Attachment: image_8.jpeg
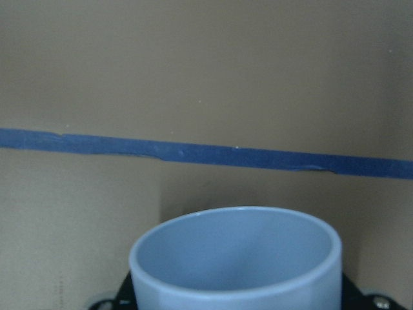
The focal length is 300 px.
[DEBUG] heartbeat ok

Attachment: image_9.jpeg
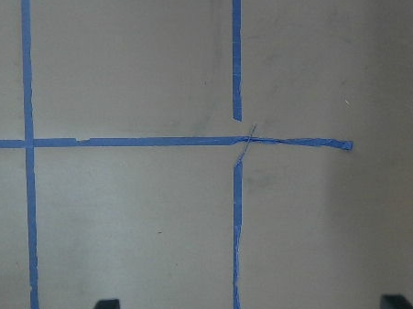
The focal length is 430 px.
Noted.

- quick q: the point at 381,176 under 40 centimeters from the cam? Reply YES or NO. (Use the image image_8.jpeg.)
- YES
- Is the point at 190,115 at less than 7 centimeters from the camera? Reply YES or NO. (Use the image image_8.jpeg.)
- NO
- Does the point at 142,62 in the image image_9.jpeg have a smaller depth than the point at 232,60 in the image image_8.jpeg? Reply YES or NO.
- NO
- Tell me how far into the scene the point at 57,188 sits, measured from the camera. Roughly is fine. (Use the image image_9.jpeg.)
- 51 centimeters
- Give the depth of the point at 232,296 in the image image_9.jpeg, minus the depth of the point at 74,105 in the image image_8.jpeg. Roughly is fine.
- 36 centimeters
